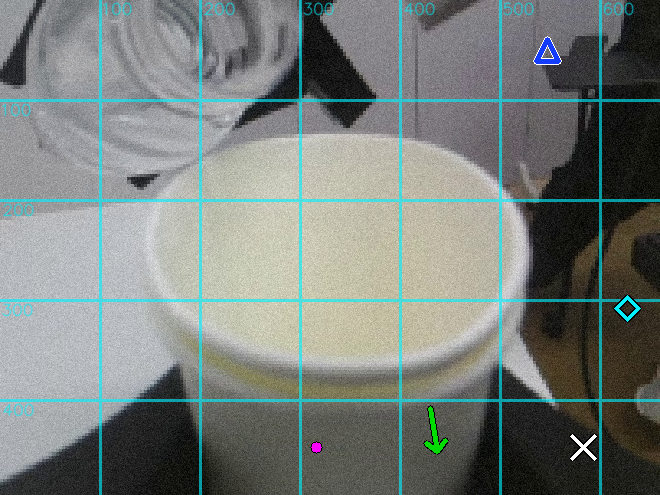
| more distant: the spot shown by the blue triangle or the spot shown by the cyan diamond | the spot shown by the blue triangle |
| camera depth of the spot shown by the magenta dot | 7cm |
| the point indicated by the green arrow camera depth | 7cm |
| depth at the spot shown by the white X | 7cm |
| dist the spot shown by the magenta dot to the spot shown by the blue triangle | 190cm |
